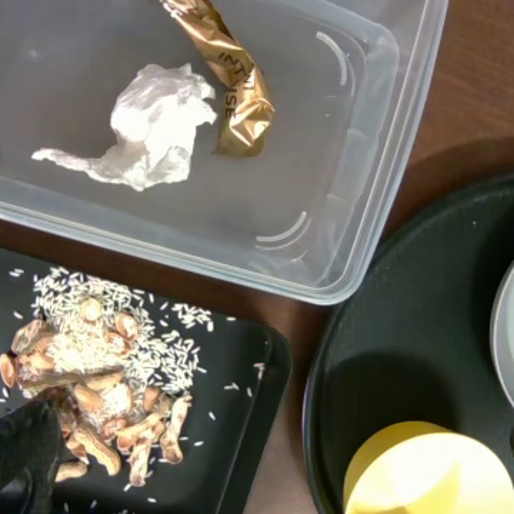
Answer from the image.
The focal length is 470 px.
How far forward along the approach axis does the brown-gold wrapper sit relative to the gripper's fingertips? (in mm) A rough figure will do. Format: JSON
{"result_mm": 225}
Find the offset of the white tissue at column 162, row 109 from the fingertip point, expressed in the gripper frame. (in mm) A rough figure will do. Format: JSON Use signs: + is right and up and forward.
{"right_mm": -72, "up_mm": 33, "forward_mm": 200}
Operator check: the brown-gold wrapper left or right of TCP? Format: JSON
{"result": "left"}
In the gripper's camera frame: up or down to point at the brown-gold wrapper? Format: JSON
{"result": "up"}
